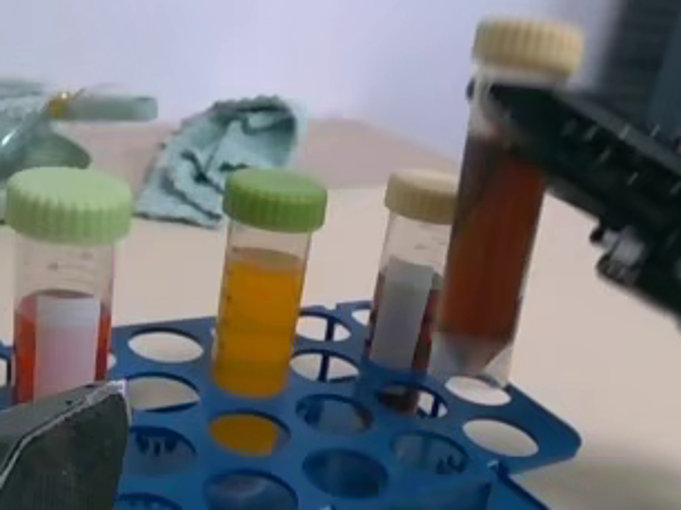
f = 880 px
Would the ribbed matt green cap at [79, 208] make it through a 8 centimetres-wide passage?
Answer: Yes.
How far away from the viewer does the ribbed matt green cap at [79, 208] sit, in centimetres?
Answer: 23.6 centimetres, roughly.
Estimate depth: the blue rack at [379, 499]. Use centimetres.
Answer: Somewhere near 26.8 centimetres.
